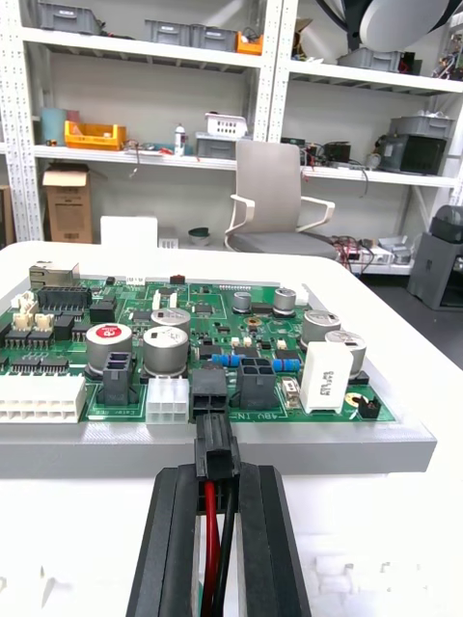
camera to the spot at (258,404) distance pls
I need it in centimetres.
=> 14.1 centimetres.
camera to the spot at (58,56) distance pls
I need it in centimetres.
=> 238.1 centimetres.
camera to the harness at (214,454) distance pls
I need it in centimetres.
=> 10.9 centimetres.
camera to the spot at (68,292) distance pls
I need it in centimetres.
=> 21.1 centimetres.
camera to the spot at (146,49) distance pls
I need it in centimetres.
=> 203.3 centimetres.
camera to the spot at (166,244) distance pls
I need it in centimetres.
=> 258.4 centimetres.
